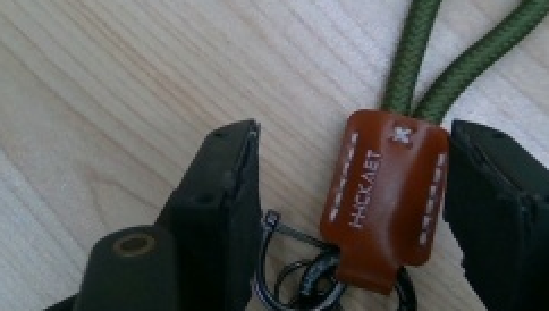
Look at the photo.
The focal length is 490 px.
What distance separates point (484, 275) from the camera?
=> About 3.2 in.
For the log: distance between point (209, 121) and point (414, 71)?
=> About 2.1 in.
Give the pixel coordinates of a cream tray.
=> Not in the image.
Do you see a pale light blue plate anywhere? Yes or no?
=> No.
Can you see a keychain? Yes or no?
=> Yes.
